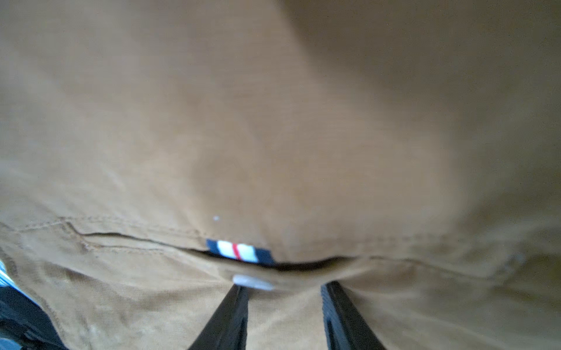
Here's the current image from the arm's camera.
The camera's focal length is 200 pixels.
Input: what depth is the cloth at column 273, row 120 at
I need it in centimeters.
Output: ~5.5 cm
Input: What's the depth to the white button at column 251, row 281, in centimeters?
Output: ~8.9 cm
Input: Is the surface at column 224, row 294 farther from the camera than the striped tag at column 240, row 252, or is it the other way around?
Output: the surface at column 224, row 294
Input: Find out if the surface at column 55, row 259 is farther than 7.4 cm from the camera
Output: yes
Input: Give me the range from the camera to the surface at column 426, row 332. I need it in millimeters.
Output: ~93 mm
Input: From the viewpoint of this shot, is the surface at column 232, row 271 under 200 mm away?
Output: yes
